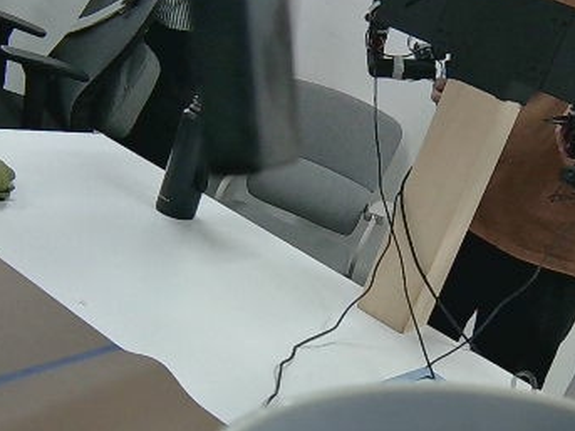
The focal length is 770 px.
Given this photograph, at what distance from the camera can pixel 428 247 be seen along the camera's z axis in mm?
1200

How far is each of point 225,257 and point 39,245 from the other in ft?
0.982

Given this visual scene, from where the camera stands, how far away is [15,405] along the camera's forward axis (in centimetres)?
59.7

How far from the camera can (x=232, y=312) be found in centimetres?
110.3

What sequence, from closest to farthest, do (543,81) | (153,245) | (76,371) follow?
(76,371)
(543,81)
(153,245)

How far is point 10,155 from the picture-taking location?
1.406m

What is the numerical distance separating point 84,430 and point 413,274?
28.16 inches

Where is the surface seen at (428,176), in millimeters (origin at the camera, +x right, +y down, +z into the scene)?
(217, -60, 1190)

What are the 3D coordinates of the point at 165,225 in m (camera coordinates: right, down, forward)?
(-0.204, 0.018, 1.332)

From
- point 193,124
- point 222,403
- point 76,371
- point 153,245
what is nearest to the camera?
point 76,371

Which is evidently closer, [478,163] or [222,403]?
[222,403]

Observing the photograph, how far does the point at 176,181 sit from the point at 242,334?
1.294ft

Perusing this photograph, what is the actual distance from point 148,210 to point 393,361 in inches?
20.51

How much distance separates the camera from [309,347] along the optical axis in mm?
1070

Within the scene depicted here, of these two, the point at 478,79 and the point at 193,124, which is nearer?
the point at 478,79

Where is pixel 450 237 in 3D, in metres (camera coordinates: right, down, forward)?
(0.254, 0.034, 1.197)

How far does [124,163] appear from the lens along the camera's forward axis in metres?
1.574

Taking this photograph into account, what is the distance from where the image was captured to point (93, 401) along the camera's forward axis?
24.80 inches

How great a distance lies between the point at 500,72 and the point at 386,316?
41.7 cm

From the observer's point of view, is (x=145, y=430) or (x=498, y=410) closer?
(x=498, y=410)

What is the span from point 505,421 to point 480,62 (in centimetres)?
103.6

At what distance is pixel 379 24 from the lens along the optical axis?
121.3 centimetres

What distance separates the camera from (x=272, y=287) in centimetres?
123.5
